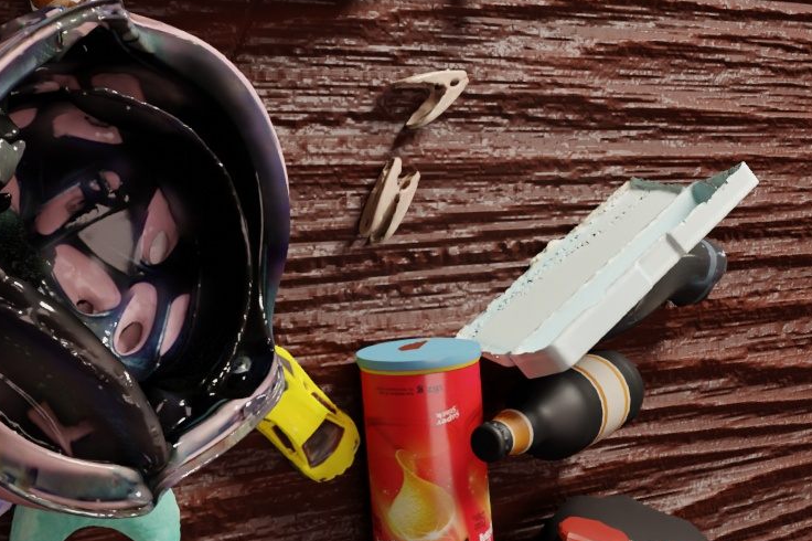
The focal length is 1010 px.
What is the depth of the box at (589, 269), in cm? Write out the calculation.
Opposite edges: (526, 376), (745, 162)
True size ≈ 20.8 cm
Apparent size = √((745 − 526)² + (376 − 162)²) = 306 px
Distance from the camera = focal length × true size ÷ apparent size = 1010 × 20.8 ÷ 306 = 68.7 cm
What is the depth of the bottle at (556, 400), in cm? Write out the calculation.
Opposite edges: (473, 452), (641, 377)
True size ≈ 12.2 cm
Apparent size = √((641 − 473)² + (452 − 377)²) = 184 px
Distance from the camera = focal length × true size ÷ apparent size = 1010 × 12.2 ÷ 184 = 67.0 cm
